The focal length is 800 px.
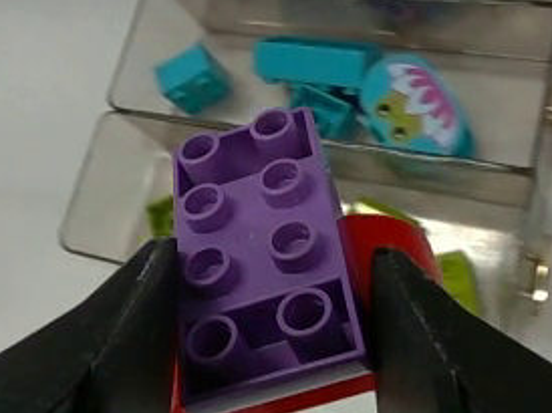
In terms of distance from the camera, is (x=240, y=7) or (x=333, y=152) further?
(x=240, y=7)

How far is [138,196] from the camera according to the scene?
0.46 meters

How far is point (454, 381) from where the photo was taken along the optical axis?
0.08 metres

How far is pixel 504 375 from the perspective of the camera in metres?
0.09

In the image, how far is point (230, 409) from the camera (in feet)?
0.44

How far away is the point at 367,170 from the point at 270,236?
255 mm

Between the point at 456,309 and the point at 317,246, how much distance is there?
3.4 centimetres

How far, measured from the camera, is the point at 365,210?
0.40 meters

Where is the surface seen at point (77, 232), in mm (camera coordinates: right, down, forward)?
(-103, 13, 413)

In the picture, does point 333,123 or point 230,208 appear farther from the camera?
point 333,123

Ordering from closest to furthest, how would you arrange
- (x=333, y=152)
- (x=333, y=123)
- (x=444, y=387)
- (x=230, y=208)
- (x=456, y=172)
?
(x=444, y=387), (x=230, y=208), (x=456, y=172), (x=333, y=152), (x=333, y=123)

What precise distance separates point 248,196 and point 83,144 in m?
0.36

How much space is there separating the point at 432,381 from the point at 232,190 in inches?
3.10

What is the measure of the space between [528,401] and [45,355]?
54 mm

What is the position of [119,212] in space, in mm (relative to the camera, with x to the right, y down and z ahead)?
(-87, 3, 446)

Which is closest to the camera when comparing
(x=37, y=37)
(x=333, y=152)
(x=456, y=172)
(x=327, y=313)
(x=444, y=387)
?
(x=444, y=387)

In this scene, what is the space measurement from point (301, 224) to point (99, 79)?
391mm

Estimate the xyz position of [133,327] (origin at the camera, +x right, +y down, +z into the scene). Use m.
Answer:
(-0.018, 0.016, 0.104)

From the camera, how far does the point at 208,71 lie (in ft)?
1.43

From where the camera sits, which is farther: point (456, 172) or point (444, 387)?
point (456, 172)

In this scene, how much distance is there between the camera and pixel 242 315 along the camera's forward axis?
13.5cm

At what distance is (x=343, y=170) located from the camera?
15.82 inches

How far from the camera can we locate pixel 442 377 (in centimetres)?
8.5
